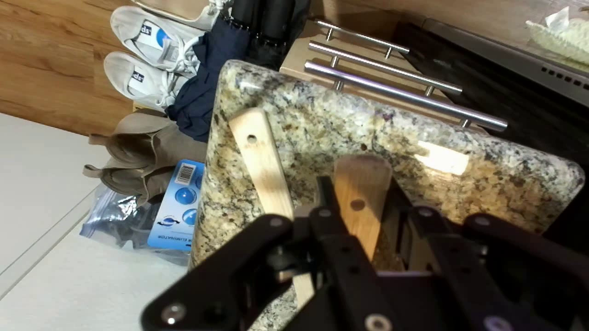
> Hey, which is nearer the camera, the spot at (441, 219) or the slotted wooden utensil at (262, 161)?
The spot at (441, 219).
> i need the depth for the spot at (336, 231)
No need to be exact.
12 cm.
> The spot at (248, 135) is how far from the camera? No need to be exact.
24 cm.
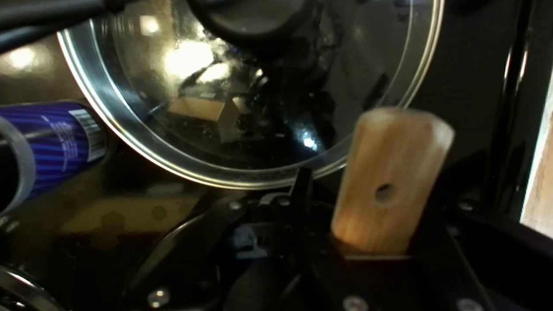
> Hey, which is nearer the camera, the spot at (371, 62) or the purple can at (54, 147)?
The purple can at (54, 147).
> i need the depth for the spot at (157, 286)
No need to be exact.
8 cm.
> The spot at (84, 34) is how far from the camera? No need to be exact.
19 cm.
